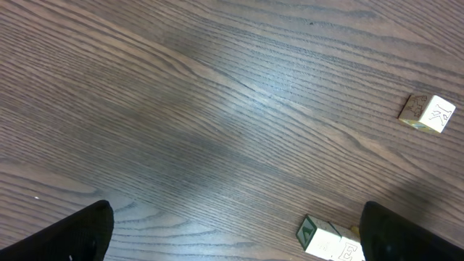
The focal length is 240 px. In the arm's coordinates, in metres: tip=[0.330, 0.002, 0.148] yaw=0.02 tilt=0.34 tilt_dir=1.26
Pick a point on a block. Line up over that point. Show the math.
Block: pixel (428, 111)
Going straight down, the gripper lands at: (215, 142)
Gap right in the picture ≈ 0.213 m
Gap up in the picture ≈ 0.036 m
Picture right, in the arm's axes = (cos(yaw), sin(yaw)) = (cos(0.02), sin(0.02)) = (1.000, 0.020)
Picture up, in the arm's axes = (-sin(yaw), cos(yaw)) = (-0.020, 1.000)
Move = gap right × picture right + gap up × picture up = 0.213 × (1.000, 0.020) + 0.036 × (-0.020, 1.000) = (0.212, 0.040) m
Target = tip + move = (0.330, 0.002) + (0.212, 0.040) = (0.542, 0.042) m
Length of the move = √(0.212² + 0.040²) = 0.216 m
Lined up already (within 0.02 m)? 0.216 ≥ 0.02, so no
